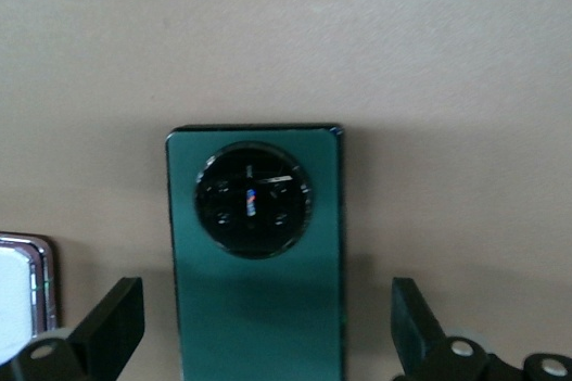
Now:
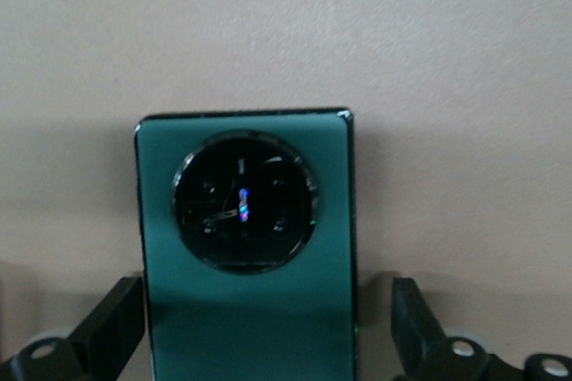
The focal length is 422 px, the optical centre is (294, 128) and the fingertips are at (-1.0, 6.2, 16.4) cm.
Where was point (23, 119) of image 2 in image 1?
[82, 127]
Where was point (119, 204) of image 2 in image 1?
[155, 197]
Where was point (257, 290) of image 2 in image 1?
[261, 272]
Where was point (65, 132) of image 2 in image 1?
[114, 138]
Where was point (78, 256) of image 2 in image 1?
[123, 237]
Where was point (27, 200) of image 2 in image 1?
[85, 190]
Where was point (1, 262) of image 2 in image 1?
[65, 238]
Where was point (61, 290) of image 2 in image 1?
[110, 263]
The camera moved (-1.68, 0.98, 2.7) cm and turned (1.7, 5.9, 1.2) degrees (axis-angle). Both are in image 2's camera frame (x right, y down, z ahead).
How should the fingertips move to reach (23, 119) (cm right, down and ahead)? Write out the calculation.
In image 1: (82, 127)
Lens distortion: small
Corrected for the turn = (82, 127) rotated by (-1.7, -5.9, -1.2) degrees = (24, 145)
Disparity in y = 145 - 119 = 26 px
Pixels from centre = 145 - 128 = 17 px
Depth = (focal length * move down - pixels from centre * move ahead) / disparity = (422 * 0.98 - 17 * 2.7) / 26 = (413.56 - 45.9) / 26 = 367.66 / 26 = 14.1 cm
Right of the camera = (x - centre x) * depth / focal length = (23 - 294) * 14.1 / 422 = -9.1 cm
Down from the camera = (y - centre y) * depth / focal length = (119 - 128) * 14.1 / 422 = -0.3 cm
Offset = (right, down, depth) - fingertips = (-9.1, -0.3, 14.1) - (-1.0, 6.2, 16.4) = (-8.1, -6.5, -2.3) cm
Is that point where the fingertips would close? no
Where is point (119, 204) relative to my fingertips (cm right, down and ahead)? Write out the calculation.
In image 1: (155, 197)
Lens distortion: small
Corrected for the turn = (155, 197) rotated by (-1.7, -5.9, -1.2) degrees = (106, 217)
Disparity in x = 106 - 119 = -13 px
Pixels from centre = 106 - 294 = -188 px
Depth = (focal length * move right - pixels from centre * move ahead) / disparity = (422 * (-1.68) - (-188) * 2.7) / (-13) = (-708.96 - (-507.6)) / (-13) = -201.36 / (-13) = 15.5 cm
Right of the camera = (x - centre x) * depth / focal length = (119 - 294) * 15.5 / 422 = -6.4 cm
Down from the camera = (y - centre y) * depth / focal length = (204 - 128) * 15.5 / 422 = 2.8 cm
Offset = (right, down, depth) - fingertips = (-6.4, 2.8, 15.5) - (-1.0, 6.2, 16.4) = (-5.4, -3.4, -0.9) cm
Is that point where the fingertips would close? no
